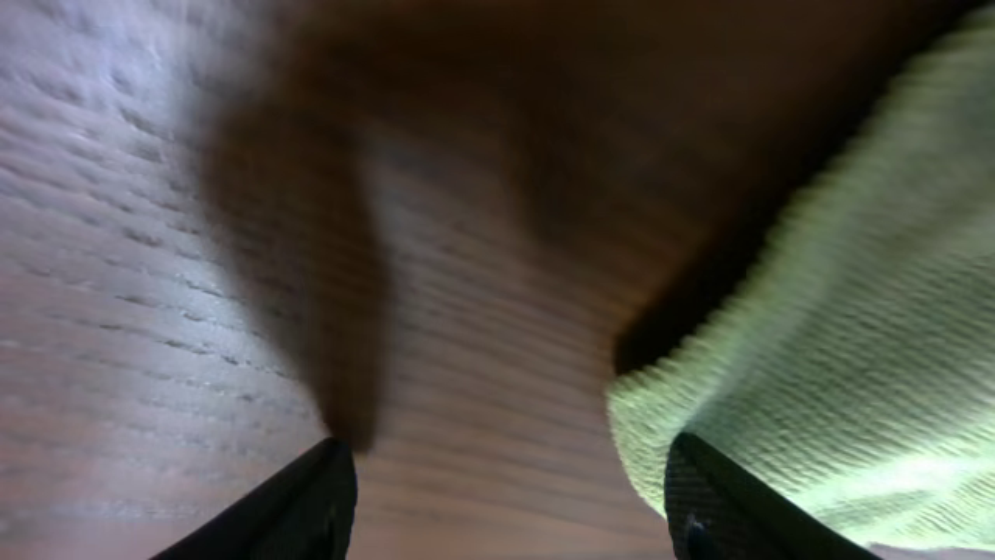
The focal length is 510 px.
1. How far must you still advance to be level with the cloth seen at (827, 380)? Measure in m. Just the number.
0.01
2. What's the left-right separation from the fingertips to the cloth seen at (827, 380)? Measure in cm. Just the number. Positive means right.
7
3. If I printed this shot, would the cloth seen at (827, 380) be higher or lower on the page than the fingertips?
higher
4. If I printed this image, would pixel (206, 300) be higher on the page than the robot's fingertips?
yes
